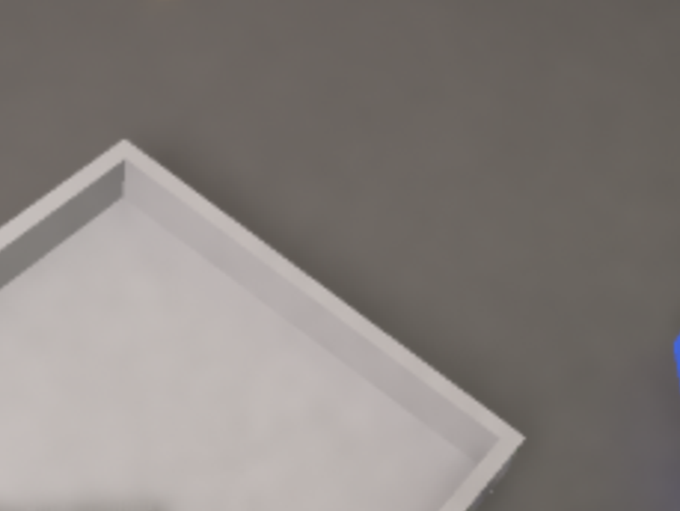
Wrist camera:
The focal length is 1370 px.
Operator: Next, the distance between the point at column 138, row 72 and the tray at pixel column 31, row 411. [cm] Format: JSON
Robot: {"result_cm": 14}
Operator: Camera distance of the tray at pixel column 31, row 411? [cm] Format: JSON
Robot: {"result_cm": 40}
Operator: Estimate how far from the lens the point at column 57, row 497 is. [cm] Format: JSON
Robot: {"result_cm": 39}
